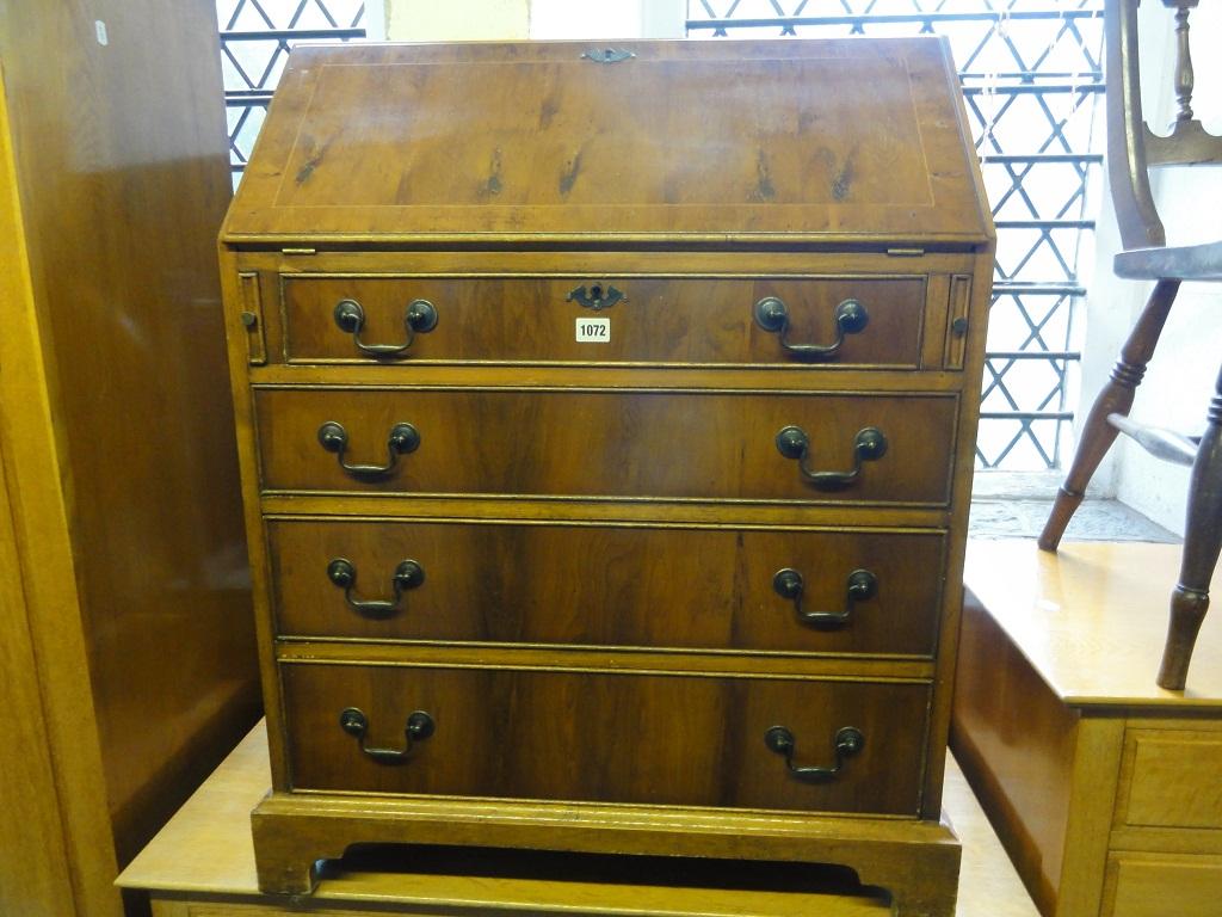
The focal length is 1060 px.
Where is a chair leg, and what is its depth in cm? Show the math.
Location: (1110, 405)
Edges: (1044, 549), (1171, 281)
Apparent size = sqrt((1171 - 1044)^2 + (549 - 281)^2) = 297 px
Physical size: about 37.3 cm
Distance = focal length * physical size / apparent size = 1060 * 37.3 / 297 = 133.1 cm
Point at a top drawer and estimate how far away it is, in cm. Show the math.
Location: (604, 318)
Edges: (287, 318), (921, 322)
Apparent size = sqrt((921 - 287)^2 + (322 - 318)^2) = 634 px
Physical size: about 61.8 cm
Distance = focal length * physical size / apparent size = 1060 * 61.8 / 634 = 103.3 cm
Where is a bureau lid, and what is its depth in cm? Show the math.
Location: (613, 148)
Edges: (253, 154), (968, 142)
Apparent size = sqrt((968 - 253)^2 + (154 - 142)^2) = 715 px
Physical size: about 72.2 cm
Distance = focal length * physical size / apparent size = 1060 * 72.2 / 715 = 107.0 cm
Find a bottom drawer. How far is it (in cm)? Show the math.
Location: (609, 736)
Edges: (291, 726), (921, 751)
Apparent size = sqrt((921 - 291)^2 + (751 - 726)^2) = 630 px
Physical size: about 67.2 cm
Distance = focal length * physical size / apparent size = 1060 * 67.2 / 630 = 113.1 cm
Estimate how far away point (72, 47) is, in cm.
110.8
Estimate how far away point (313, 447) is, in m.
1.07
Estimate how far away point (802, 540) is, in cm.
106.2
